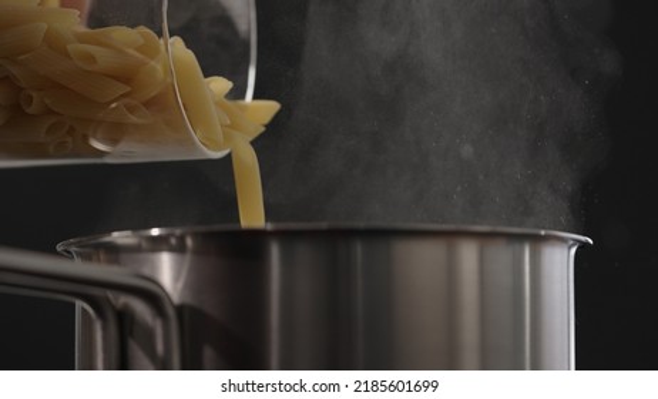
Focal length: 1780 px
Lengthwise, the pot rim comes in at around 19 cm.
The dry penne pasta located at (73, 76) appears at a camera distance of 82 cm.
The real-world width of the dry penne pasta located at (73, 76) is close to 1 cm.
The length of the dry penne pasta located at (73, 76) is about 5 cm.
